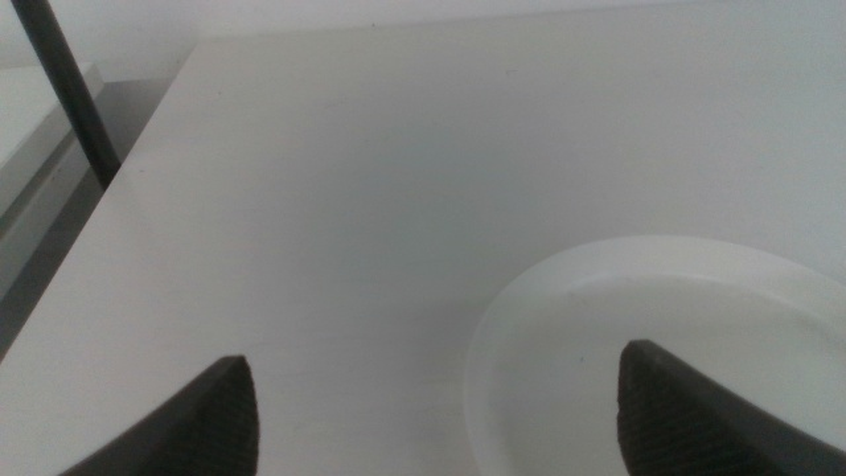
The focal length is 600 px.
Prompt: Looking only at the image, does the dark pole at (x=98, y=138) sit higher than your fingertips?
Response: yes

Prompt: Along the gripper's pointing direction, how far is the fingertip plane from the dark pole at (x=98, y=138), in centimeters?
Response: 30.0

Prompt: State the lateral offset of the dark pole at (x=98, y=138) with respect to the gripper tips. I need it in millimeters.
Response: 220 left

